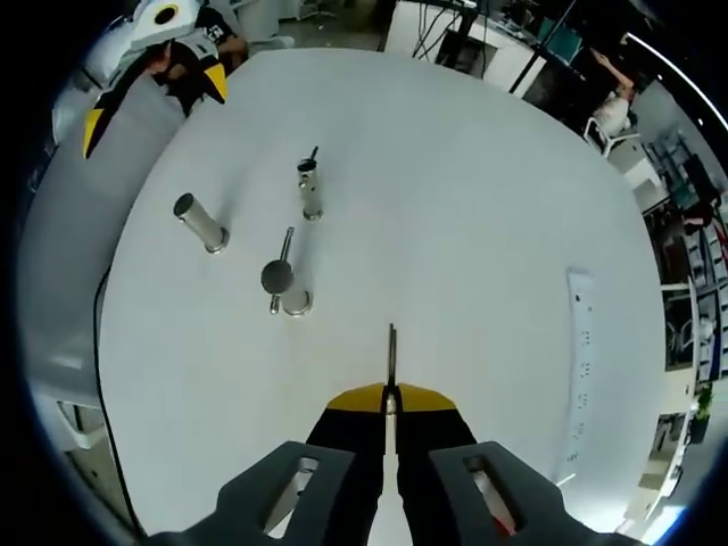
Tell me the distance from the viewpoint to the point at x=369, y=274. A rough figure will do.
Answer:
Depth: 20 centimeters.
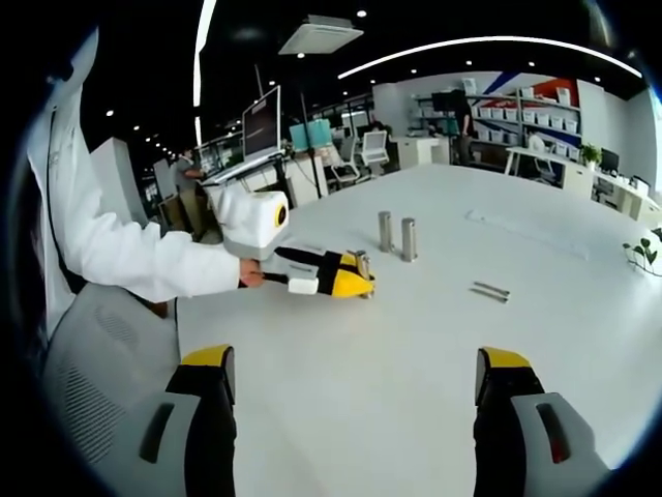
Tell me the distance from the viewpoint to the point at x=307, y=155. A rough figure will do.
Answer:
Depth: 205 centimeters.
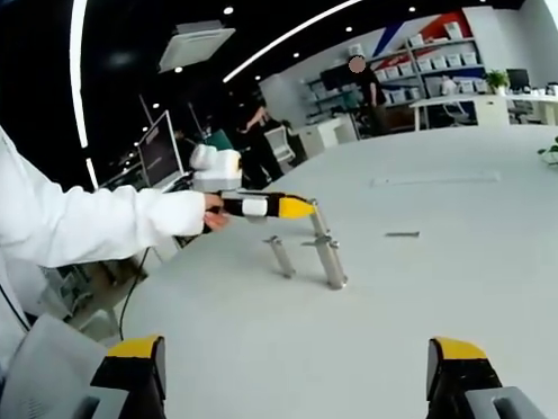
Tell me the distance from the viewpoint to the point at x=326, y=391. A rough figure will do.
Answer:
Depth: 15 centimeters.
